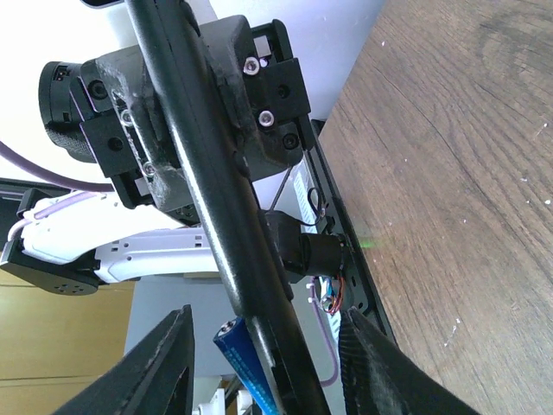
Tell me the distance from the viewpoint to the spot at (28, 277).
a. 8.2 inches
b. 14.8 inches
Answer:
b. 14.8 inches
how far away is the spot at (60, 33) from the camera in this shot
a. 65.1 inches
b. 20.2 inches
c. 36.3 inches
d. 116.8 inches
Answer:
b. 20.2 inches
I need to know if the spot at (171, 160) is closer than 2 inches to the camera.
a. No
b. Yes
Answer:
a. No
